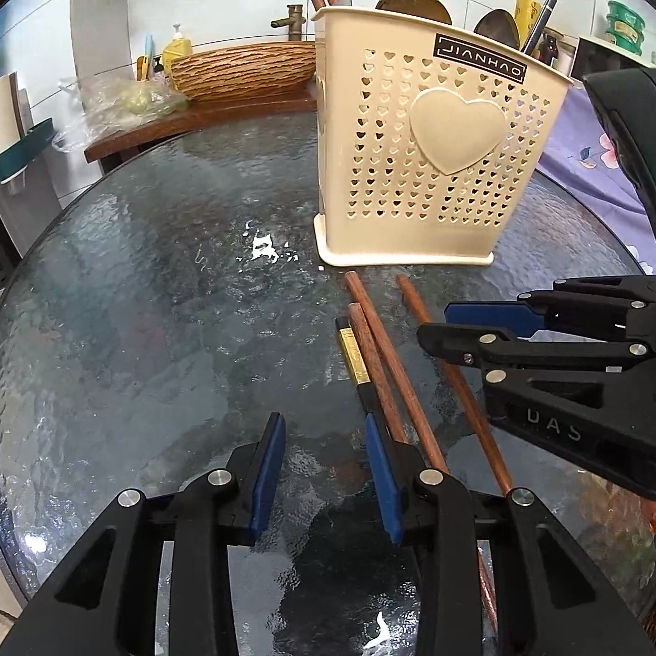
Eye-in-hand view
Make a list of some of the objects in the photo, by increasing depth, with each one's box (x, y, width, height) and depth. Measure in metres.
beige plastic basket: [314, 7, 258, 259]; 0.121 m
brown wooden chopstick: [348, 303, 61, 141]; 0.159 m

